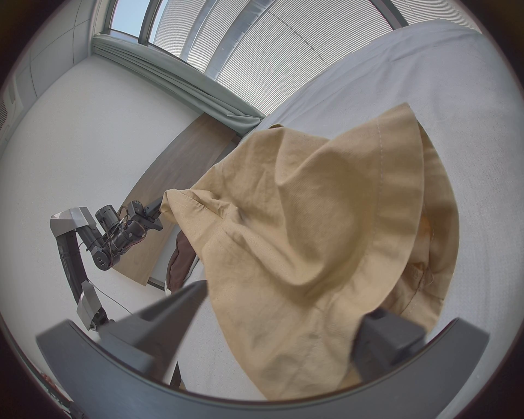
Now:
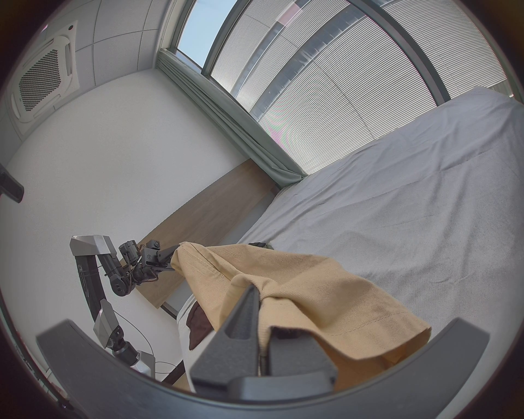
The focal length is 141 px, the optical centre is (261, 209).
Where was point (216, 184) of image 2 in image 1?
[172, 146]
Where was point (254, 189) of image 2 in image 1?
[214, 143]
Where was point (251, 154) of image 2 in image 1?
[204, 108]
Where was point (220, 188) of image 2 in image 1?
[178, 149]
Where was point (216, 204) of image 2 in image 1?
[175, 165]
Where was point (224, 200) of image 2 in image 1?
[184, 159]
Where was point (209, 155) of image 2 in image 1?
[160, 119]
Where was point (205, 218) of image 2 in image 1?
[168, 181]
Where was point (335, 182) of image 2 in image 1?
[288, 108]
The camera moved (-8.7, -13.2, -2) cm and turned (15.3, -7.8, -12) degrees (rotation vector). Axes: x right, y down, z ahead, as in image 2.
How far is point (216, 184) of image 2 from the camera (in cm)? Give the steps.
In image 1: (172, 146)
Lens distortion: too large to triangulate
Depth ≈ 115.8 cm
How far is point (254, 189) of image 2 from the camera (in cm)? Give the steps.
In image 1: (214, 143)
Lens distortion: too large to triangulate
Depth ≈ 133.8 cm
